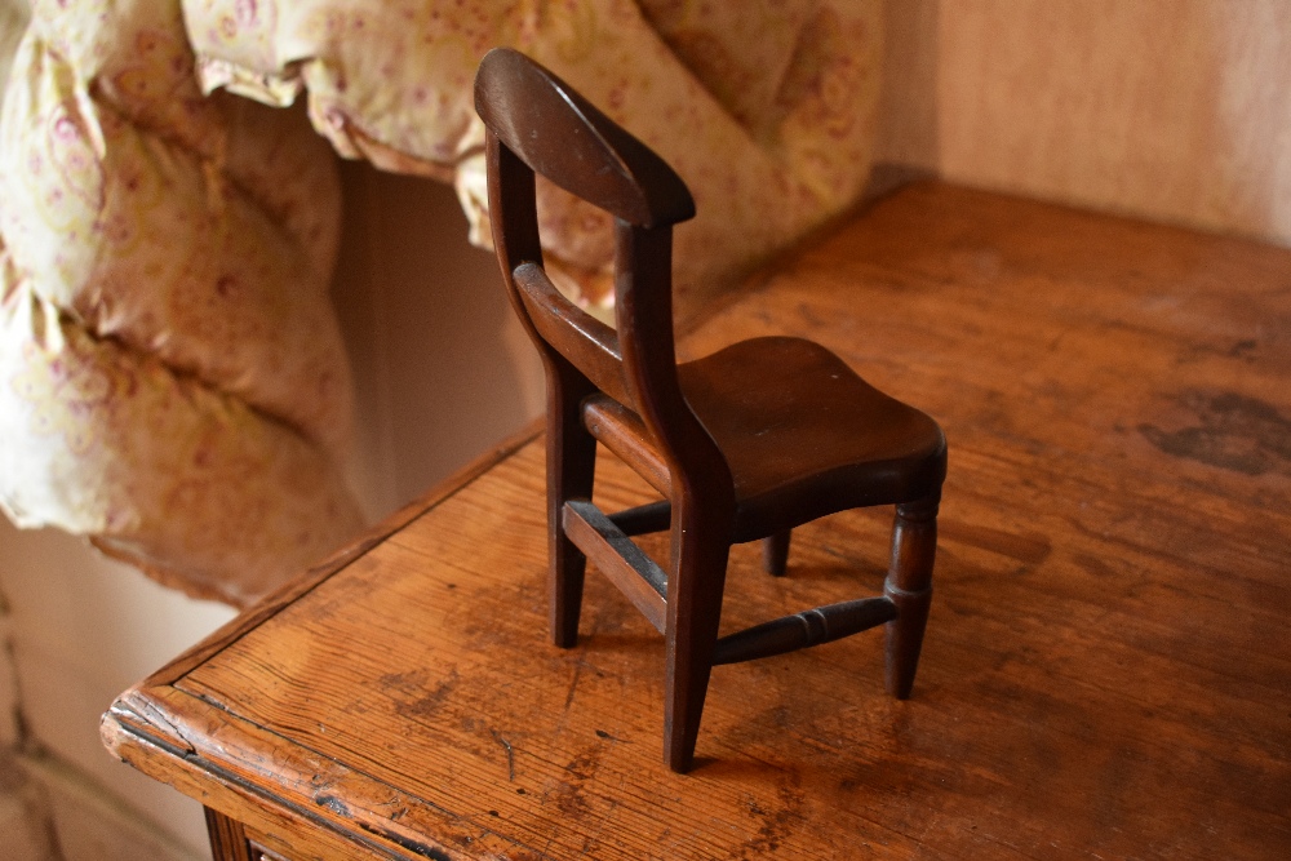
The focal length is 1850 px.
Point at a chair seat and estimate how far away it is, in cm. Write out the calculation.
Location: (790, 435)
Edges: (586, 404), (945, 458)
Size in pixels = √((945 − 586)² + (458 − 404)²) = 363 px
Actual size ≈ 12.6 cm
Distance from the camera = focal length × actual size ÷ size in pixels = 1850 × 12.6 ÷ 363 = 64.2 cm
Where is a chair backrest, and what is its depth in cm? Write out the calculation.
Location: (642, 242)
Edges: (506, 48), (700, 470)
Size in pixels = √((700 − 506)² + (470 − 48)²) = 464 px
Actual size ≈ 14.5 cm
Distance from the camera = focal length × actual size ÷ size in pixels = 1850 × 14.5 ÷ 464 = 57.8 cm
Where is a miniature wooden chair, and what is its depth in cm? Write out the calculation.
Location: (692, 416)
Edges: (480, 65), (899, 695)
Size in pixels = √((899 − 480)² + (695 − 65)²) = 757 px
Actual size ≈ 25.9 cm
Distance from the camera = focal length × actual size ÷ size in pixels = 1850 × 25.9 ÷ 757 = 63.3 cm
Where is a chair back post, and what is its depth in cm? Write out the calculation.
Location: (661, 364)
Edges: (620, 220), (705, 506)
Size in pixels = √((705 − 620)² + (506 − 220)²) = 298 px
Actual size ≈ 9.3 cm
Distance from the camera = focal length × actual size ÷ size in pixels = 1850 × 9.3 ÷ 298 = 57.7 cm
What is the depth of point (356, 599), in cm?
74.8
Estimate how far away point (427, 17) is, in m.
0.89
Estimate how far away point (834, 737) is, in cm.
67.6
